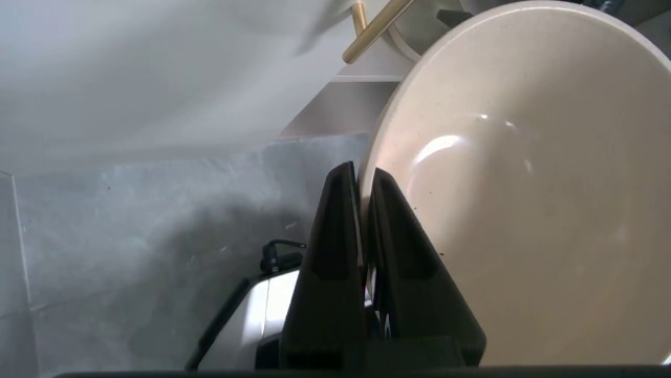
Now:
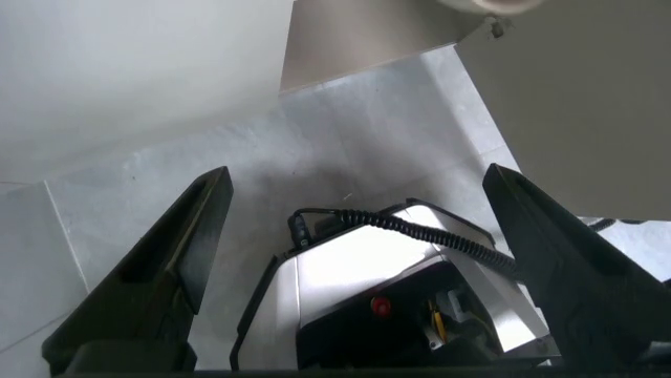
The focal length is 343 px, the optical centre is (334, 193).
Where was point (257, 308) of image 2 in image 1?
[225, 323]
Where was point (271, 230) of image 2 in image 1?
[231, 259]
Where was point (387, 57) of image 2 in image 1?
[358, 128]
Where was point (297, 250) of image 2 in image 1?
[268, 275]
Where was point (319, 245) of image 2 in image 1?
[287, 272]
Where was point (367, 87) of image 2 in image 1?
[335, 148]
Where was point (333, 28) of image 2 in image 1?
[321, 98]
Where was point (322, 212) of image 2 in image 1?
[293, 245]
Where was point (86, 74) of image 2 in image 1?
[165, 102]
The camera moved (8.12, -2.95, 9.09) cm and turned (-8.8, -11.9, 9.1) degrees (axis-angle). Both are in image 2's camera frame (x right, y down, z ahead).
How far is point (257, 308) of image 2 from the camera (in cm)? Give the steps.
Same point in image 1: (225, 323)
Lens distortion: small
Without the rotation = (225, 323) rotated by (8.8, 11.9, -9.1) degrees = (318, 271)
Shift in x = 318 - 257 = 61 px
Pixels from centre = 318 - 334 = -16 px
Depth = (focal length × move right - pixels from centre × move ahead) / shift = (343 × 8.12 - (-16) × 9.09) / 61 = (2785.16 - (-145.44)) / 61 = 2930.6 / 61 = 48.0 cm
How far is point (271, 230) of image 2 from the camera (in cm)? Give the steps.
Same point in image 1: (231, 259)
Lens distortion: small
Without the rotation = (231, 259) rotated by (8.8, 11.9, -9.1) degrees = (313, 213)
Shift in x = 313 - 271 = 42 px
Pixels from centre = 313 - 334 = -21 px
Depth = (focal length × move right - pixels from centre × move ahead) / shift = (343 × 8.12 - (-21) × 9.09) / 42 = (2785.16 - (-190.89)) / 42 = 2976.05 / 42 = 70.9 cm
